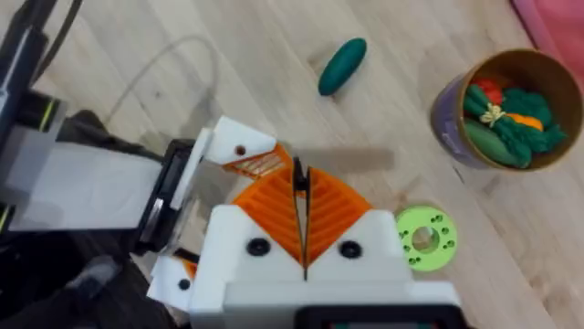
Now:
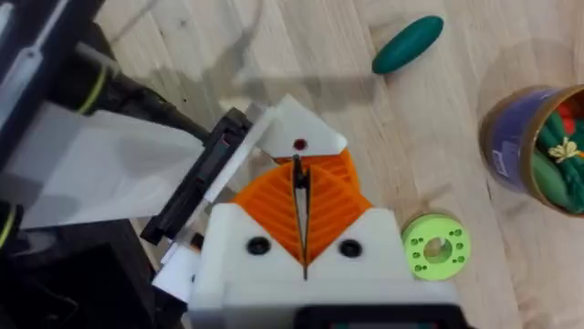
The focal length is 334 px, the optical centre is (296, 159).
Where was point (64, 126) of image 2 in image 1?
[39, 146]
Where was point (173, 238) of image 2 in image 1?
[160, 251]
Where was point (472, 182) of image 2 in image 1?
[439, 169]
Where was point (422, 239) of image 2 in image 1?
[407, 232]
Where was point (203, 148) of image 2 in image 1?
[161, 166]
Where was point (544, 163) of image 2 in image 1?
[480, 130]
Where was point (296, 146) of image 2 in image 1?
[237, 152]
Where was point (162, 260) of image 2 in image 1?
[152, 272]
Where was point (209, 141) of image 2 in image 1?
[165, 160]
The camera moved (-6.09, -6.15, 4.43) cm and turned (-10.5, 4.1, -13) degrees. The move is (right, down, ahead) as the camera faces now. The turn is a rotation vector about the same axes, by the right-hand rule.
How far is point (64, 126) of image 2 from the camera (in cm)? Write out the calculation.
Same point in image 1: (39, 146)
Lens distortion: small
Without the rotation = (39, 146) rotated by (10.5, -4.1, 13) degrees = (5, 14)
Disparity in y = 14 - 126 = -112 px
Pixels from centre = 14 - 159 = -145 px
Depth = (focal length · move down - pixels from centre · move ahead) / disparity = (334 · (-6.15) - (-145) · 4.43) / (-112) = (-2054.1 - (-642.35)) / (-112) = -1411.75 / (-112) = 12.6 cm
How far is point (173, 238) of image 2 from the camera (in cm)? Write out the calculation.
Same point in image 1: (160, 251)
Lens distortion: small
Without the rotation = (160, 251) rotated by (10.5, -4.1, 13) degrees = (124, 155)
Disparity in y = 155 - 238 = -83 px
Pixels from centre = 155 - 159 = -4 px
Depth = (focal length · move down - pixels from centre · move ahead) / disparity = (334 · (-6.15) - (-4) · 4.43) / (-83) = (-2054.1 - (-17.72)) / (-83) = -2036.38 / (-83) = 24.5 cm
